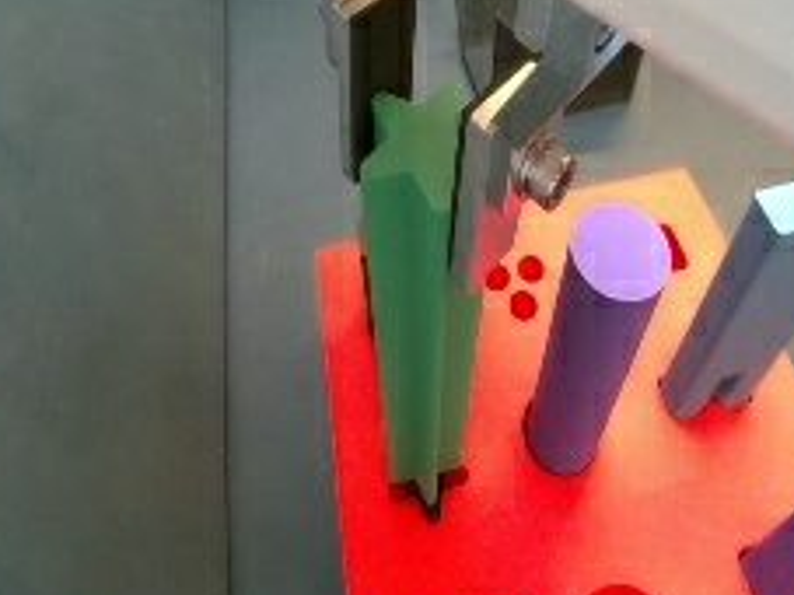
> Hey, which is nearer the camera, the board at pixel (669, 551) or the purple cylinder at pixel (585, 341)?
purple cylinder
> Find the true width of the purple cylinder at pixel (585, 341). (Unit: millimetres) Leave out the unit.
30
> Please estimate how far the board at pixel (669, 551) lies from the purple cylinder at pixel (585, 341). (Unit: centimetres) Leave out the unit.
9.8
